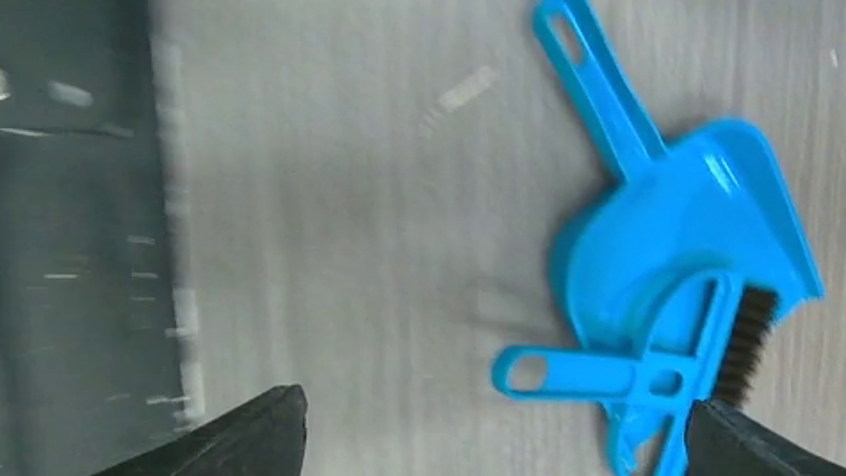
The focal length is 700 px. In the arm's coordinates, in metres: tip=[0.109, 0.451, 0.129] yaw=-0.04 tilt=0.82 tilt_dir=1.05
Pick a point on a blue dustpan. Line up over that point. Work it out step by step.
Blue dustpan: at (652, 268)
Where the gripper would land: (358, 320)
Offset right in the image ≈ 0.125 m
Offset up in the image ≈ 0.014 m
Image right, in the arm's axes = (cos(yaw), sin(yaw)) = (cos(-0.04), sin(-0.04)) = (0.999, -0.040)
Image up, in the arm's axes = (-sin(yaw), cos(yaw)) = (0.040, 0.999)
Move = offset right × image right + offset up × image up = 0.125 × (0.999, -0.040) + 0.014 × (0.040, 0.999) = (0.125, 0.009) m
Goal = tip + move = (0.109, 0.451) + (0.125, 0.009) = (0.234, 0.460) m
Distance to move = √(0.125² + 0.009²) = 0.125 m
Lined up to begin with (within 0.02 m)? 0.125 ≥ 0.02, so no
